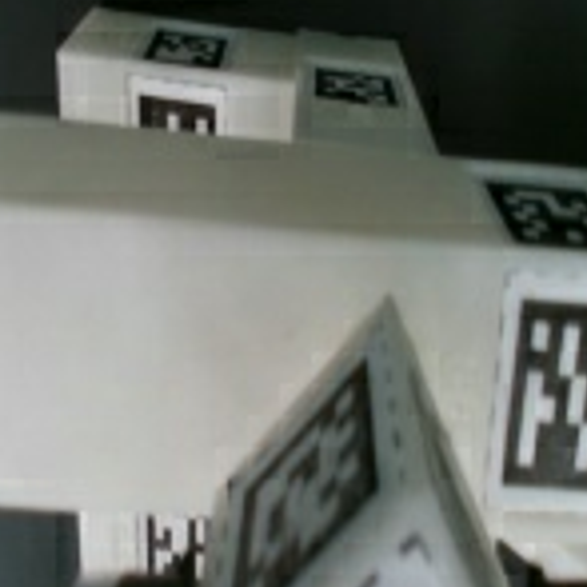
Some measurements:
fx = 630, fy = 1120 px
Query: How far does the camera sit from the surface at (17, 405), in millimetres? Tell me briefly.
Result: Approximately 108mm.
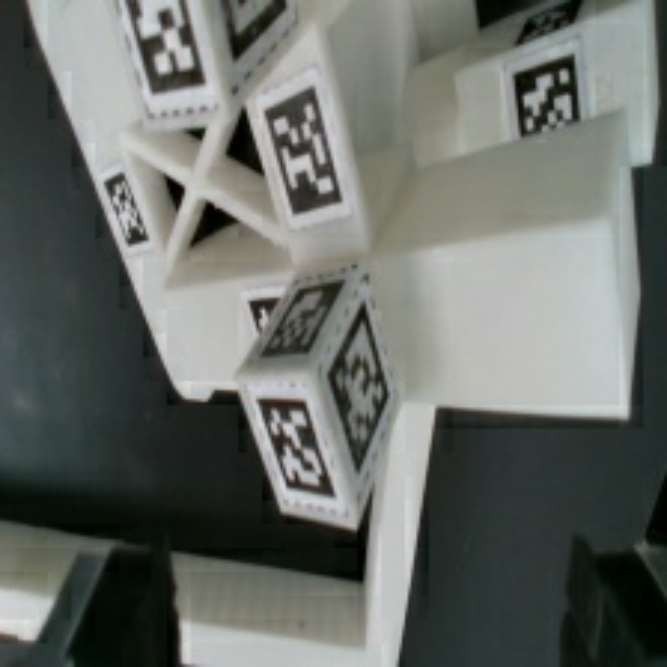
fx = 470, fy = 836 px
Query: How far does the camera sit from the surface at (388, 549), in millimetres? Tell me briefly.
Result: Approximately 258mm.
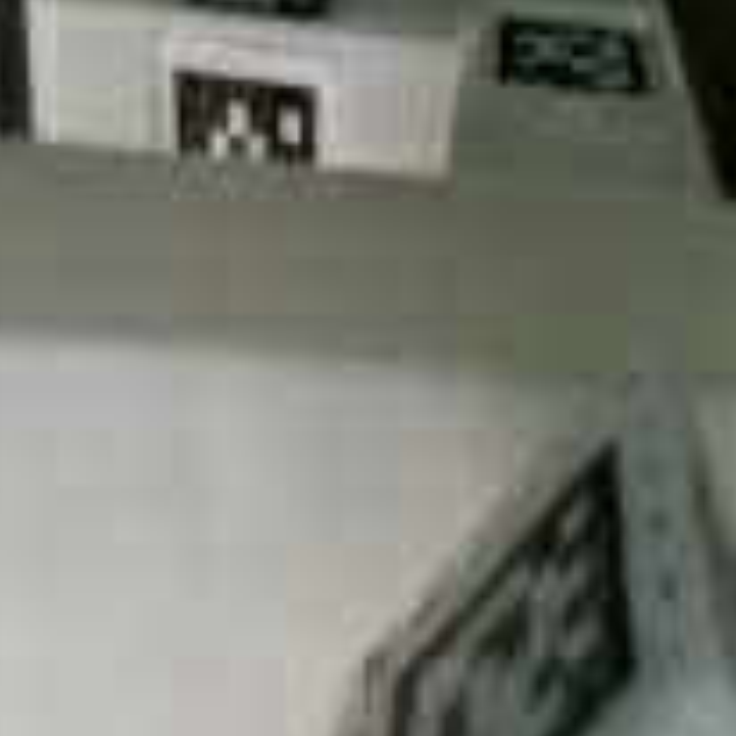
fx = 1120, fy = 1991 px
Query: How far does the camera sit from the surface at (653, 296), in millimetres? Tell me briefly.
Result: Approximately 108mm.
